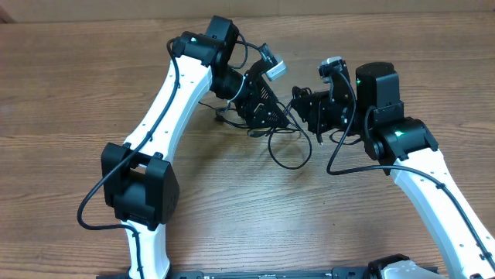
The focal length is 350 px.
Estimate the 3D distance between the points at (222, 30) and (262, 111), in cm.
16.3
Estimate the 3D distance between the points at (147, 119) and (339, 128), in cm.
33.9
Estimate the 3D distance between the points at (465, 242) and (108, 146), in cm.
46.4
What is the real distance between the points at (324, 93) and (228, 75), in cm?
18.4
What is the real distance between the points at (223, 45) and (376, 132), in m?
0.282
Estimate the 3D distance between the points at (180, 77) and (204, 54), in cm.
5.7
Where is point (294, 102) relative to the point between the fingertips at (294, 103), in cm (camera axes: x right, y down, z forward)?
-0.1, -0.1, -0.7
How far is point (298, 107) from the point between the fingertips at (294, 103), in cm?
1.8
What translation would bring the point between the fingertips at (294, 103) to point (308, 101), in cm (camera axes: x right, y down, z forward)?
2.1, 0.1, -5.4
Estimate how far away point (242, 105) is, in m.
0.679
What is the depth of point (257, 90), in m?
0.649
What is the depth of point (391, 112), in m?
0.555
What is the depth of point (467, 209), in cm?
44.5
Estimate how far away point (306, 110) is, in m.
0.717
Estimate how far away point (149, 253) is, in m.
0.587
